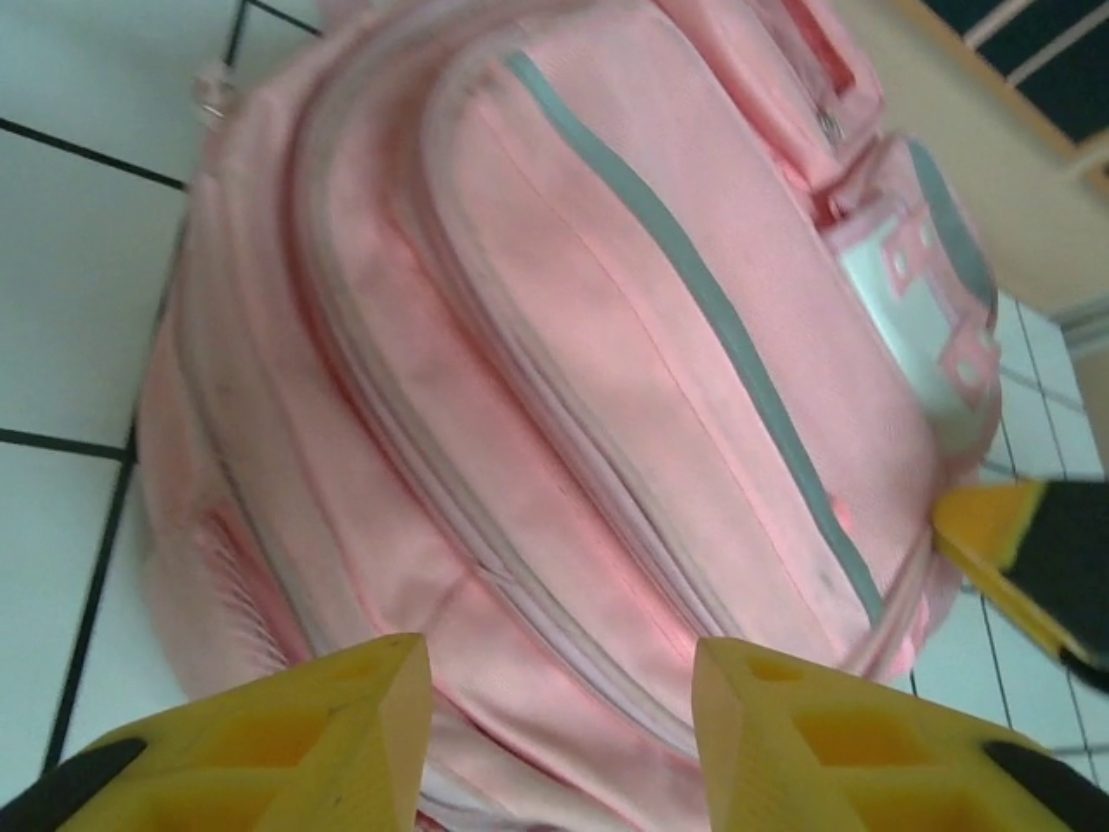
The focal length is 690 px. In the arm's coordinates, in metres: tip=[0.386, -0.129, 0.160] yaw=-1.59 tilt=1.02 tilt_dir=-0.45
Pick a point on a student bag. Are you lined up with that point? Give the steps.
Student bag: pixel (607, 382)
Going straight down, the gripper lands at: (417, 685)
Gap right in the image ≈ 0.044 m
Gap up in the image ≈ 0.076 m
Image right, in the arm's axes = (cos(yaw), sin(yaw)) = (cos(-1.59), sin(-1.59)) = (-0.019, -1.000)
Image up, in the arm's axes = (-sin(yaw), cos(yaw)) = (1.000, -0.019)
Move = gap right * image right + gap up * image up = 0.044 * (-0.019, -1.000) + 0.076 * (1.000, -0.019) = (0.075, -0.045) m
Goal = tip + move = (0.386, -0.129) + (0.075, -0.045) = (0.461, -0.174) m
Distance to move = sqrt(0.075^2 + (-0.045)^2) = 0.087 m
Lined up (within 0.02 m)? 0.087 >= 0.02, so no
